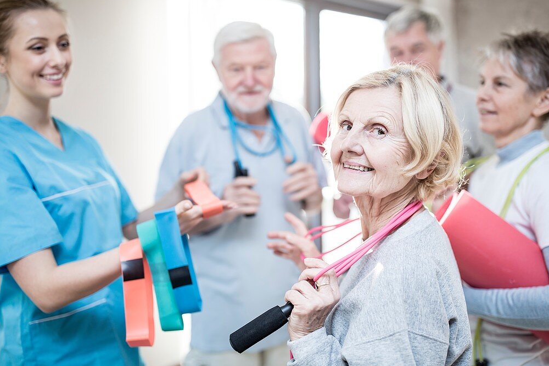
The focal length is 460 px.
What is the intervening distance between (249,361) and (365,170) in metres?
1.01

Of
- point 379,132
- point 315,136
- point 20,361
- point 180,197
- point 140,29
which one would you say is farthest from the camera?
point 140,29

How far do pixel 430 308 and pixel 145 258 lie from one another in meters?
0.68

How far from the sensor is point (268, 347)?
171cm

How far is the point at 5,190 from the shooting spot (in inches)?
44.3

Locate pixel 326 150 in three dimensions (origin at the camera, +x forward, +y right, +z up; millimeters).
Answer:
(1193, 134, 83)

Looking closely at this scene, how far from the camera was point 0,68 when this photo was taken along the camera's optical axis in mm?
1298

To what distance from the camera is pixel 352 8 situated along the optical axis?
3.94 metres

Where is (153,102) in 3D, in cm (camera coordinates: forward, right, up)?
(273, -71, 47)

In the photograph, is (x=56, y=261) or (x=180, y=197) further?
(x=180, y=197)

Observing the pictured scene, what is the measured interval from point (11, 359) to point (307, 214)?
117 centimetres

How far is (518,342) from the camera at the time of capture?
1374mm

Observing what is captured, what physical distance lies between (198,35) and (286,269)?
154cm

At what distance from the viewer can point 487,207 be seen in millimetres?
1305

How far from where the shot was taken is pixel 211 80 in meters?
2.72

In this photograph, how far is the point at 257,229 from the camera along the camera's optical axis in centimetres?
176

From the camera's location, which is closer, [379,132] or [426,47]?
[379,132]

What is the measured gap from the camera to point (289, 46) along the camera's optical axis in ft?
11.6

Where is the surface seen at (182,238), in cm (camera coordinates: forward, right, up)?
(135, -27, -16)

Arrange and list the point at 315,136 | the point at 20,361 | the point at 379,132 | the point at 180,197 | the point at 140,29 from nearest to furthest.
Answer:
the point at 379,132 < the point at 20,361 < the point at 180,197 < the point at 315,136 < the point at 140,29

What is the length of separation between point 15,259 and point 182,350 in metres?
1.86

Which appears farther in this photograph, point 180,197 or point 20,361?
point 180,197

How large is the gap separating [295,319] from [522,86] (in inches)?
42.3
